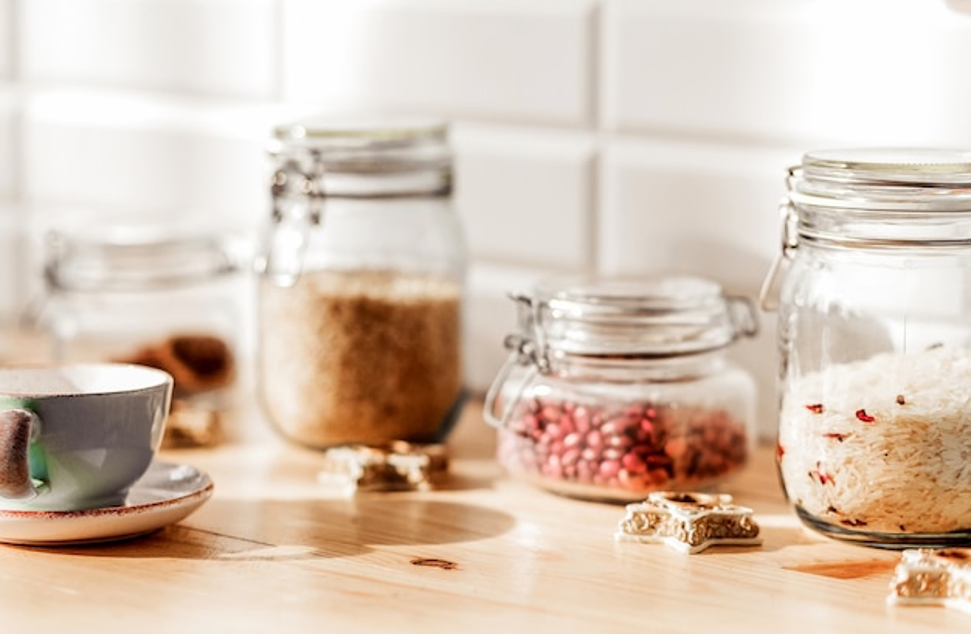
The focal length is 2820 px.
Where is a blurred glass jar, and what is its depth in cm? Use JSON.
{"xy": [360, 284], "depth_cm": 140.6}
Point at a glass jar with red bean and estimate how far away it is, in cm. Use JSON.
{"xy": [624, 386], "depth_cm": 129.6}
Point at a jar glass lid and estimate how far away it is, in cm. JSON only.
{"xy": [638, 315], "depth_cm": 130.2}
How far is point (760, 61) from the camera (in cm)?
139.4
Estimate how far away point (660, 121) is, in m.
1.45
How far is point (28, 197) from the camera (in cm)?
181.4
